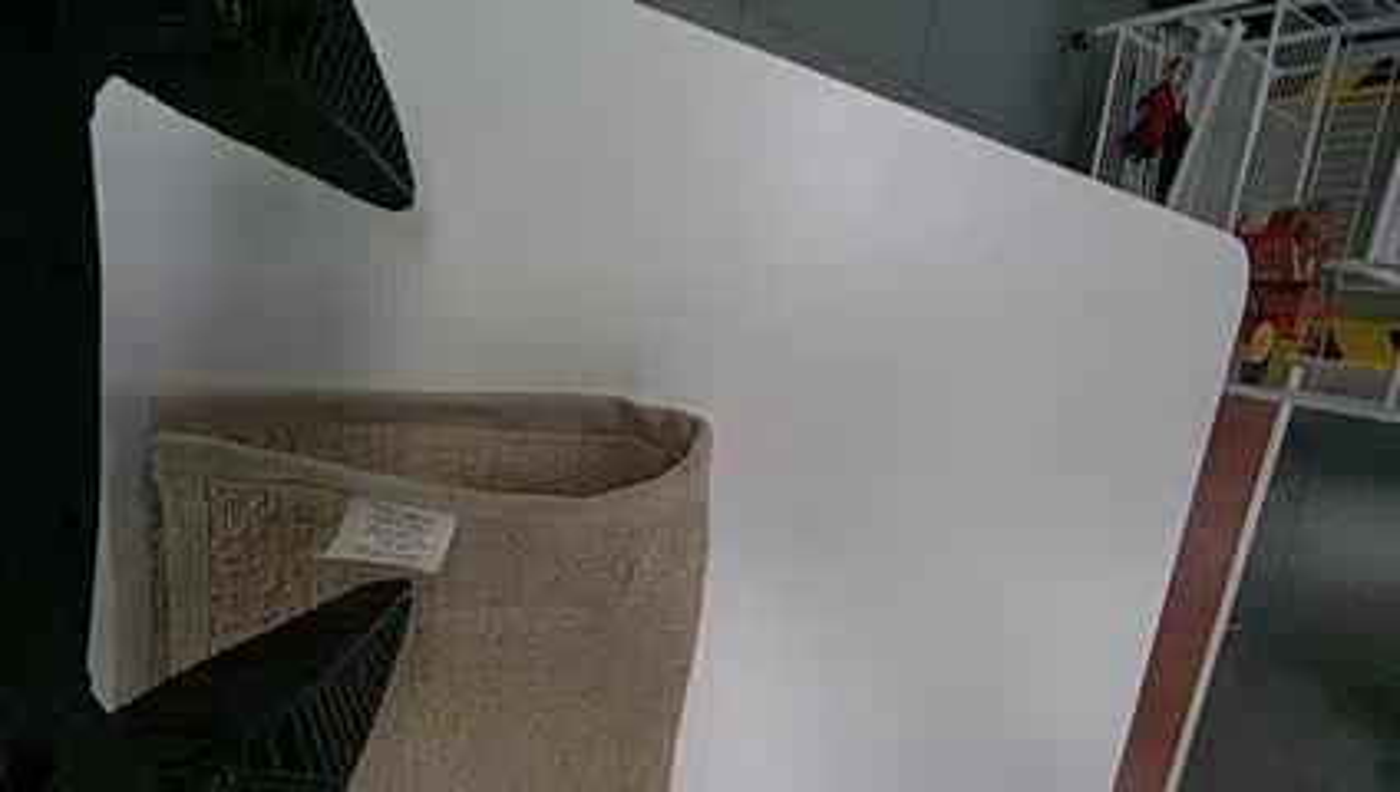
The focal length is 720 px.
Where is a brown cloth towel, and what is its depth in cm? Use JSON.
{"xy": [536, 694], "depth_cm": 23.3}
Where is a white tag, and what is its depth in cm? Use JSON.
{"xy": [394, 536], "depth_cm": 20.2}
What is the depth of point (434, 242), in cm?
20.2
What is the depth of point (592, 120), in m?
0.22
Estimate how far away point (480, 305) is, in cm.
21.3
